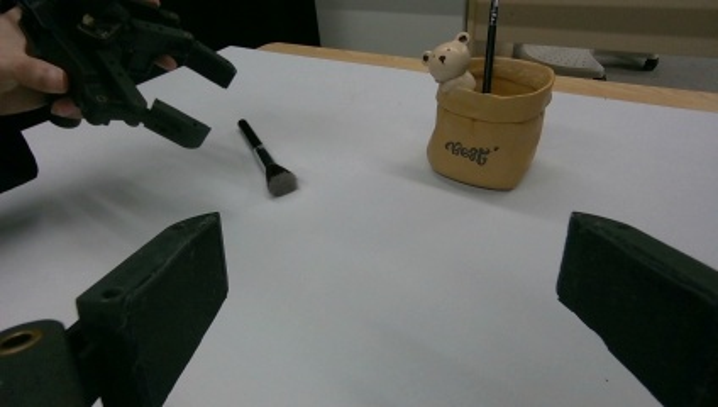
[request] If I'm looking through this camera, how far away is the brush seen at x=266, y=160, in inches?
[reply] 13.0 in
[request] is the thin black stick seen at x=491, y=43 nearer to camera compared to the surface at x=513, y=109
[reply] no
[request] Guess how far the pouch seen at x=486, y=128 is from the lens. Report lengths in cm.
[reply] 24.7 cm
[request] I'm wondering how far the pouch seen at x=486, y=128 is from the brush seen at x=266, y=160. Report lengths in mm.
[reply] 188 mm
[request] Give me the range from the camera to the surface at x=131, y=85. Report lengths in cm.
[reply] 24.1 cm
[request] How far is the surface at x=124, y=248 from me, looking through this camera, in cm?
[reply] 27.7 cm
